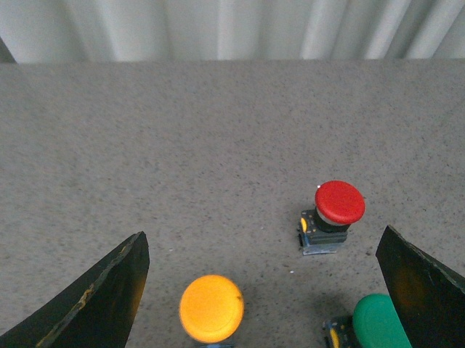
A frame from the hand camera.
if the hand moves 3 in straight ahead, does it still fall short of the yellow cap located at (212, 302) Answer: No.
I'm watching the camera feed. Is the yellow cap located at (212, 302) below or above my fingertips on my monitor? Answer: Below.
